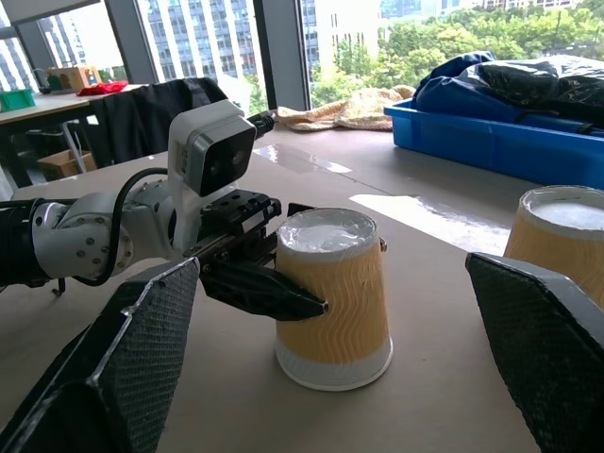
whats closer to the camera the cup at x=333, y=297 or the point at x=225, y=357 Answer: the cup at x=333, y=297
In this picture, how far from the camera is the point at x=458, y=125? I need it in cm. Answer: about 44.1 cm
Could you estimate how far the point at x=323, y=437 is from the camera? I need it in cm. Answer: about 18.6 cm
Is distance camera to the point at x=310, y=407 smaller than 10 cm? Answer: nope
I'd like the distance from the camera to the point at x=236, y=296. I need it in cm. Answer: about 20.5 cm
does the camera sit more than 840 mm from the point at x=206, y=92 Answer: yep
